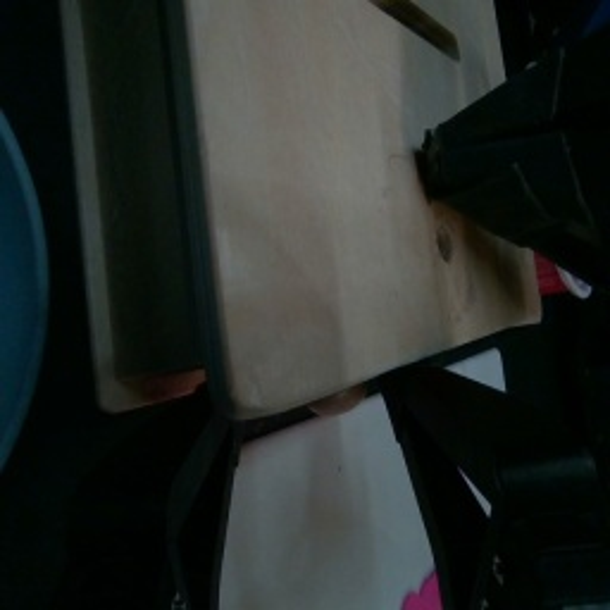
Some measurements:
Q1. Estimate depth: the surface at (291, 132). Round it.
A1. Roughly 0.08 m.

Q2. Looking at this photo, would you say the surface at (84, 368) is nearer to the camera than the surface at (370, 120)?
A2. No.

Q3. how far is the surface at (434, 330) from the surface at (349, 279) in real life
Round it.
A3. Roughly 0.04 m.

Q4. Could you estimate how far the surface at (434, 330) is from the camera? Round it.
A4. Roughly 0.11 m.

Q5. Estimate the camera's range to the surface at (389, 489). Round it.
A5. Roughly 0.24 m.

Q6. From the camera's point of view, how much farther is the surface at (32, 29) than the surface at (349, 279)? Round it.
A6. Roughly 0.05 m.

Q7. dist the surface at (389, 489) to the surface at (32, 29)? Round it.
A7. Roughly 0.25 m.

